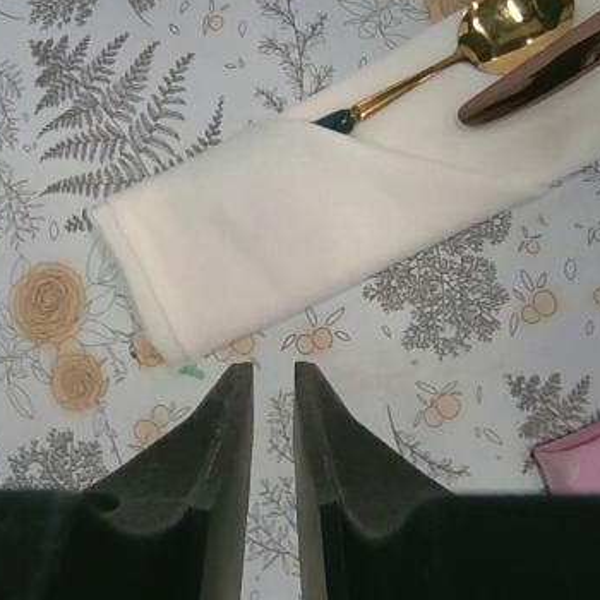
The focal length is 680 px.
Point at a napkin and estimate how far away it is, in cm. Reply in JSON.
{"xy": [264, 225], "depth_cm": 28.9}
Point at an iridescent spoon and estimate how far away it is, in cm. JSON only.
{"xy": [523, 11], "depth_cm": 26.4}
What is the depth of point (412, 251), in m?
0.286
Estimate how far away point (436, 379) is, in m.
0.289
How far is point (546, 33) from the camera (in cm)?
26.5
